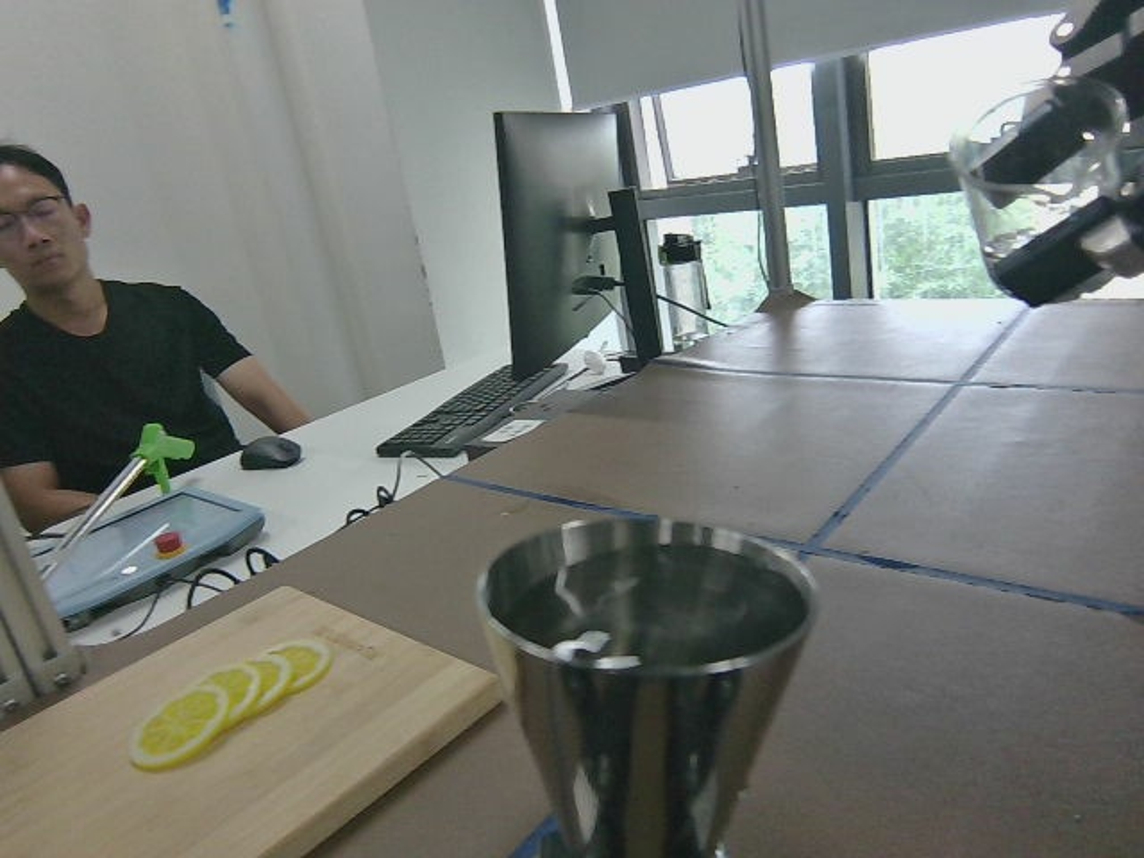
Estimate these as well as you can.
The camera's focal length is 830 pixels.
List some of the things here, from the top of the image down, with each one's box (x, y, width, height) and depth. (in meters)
1. black computer monitor: [493, 113, 131, 264], 1.094 m
2. clear water bottle: [658, 234, 52, 116], 1.431 m
3. black keyboard: [375, 363, 192, 95], 1.357 m
4. black computer mouse: [240, 436, 62, 34], 1.306 m
5. wooden cutting board: [0, 588, 500, 270], 0.426 m
6. yellow lemon slice: [268, 640, 64, 54], 0.527 m
7. yellow lemon slice: [247, 652, 46, 65], 0.509 m
8. yellow lemon slice: [200, 663, 63, 66], 0.497 m
9. yellow lemon slice: [129, 685, 100, 85], 0.471 m

